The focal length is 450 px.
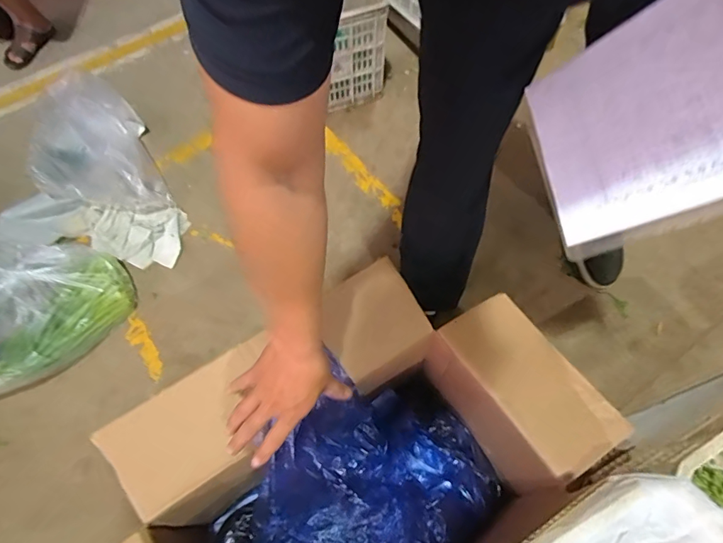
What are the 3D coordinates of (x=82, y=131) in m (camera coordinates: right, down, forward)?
(-0.789, -0.394, 1.229)

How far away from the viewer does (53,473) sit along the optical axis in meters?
0.93

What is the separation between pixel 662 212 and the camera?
0.48 meters

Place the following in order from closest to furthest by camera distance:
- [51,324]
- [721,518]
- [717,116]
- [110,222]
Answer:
[717,116], [721,518], [51,324], [110,222]

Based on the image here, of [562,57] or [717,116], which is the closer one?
[717,116]

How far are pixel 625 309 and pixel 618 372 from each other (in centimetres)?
16.4

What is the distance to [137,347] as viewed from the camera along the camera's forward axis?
1.05 meters

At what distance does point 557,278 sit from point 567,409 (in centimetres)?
53.0

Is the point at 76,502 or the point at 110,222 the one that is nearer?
the point at 76,502

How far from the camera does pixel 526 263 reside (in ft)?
3.86

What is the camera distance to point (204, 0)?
23.8cm

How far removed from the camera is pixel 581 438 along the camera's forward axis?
2.207 feet

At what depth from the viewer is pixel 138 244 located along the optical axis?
1205 millimetres

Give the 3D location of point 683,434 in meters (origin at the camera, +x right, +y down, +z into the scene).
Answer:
(0.578, 0.294, 0.852)

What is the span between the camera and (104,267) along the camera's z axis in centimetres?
110.4

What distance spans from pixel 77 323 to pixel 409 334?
0.79 m

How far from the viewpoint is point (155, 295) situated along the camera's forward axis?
1.12 metres

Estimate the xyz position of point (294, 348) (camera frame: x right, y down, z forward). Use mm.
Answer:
(-79, 89, 520)

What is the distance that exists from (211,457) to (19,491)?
592 mm

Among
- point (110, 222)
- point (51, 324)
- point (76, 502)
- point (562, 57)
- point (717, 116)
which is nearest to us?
point (717, 116)

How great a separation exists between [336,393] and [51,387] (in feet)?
2.67

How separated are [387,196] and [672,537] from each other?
0.95 m
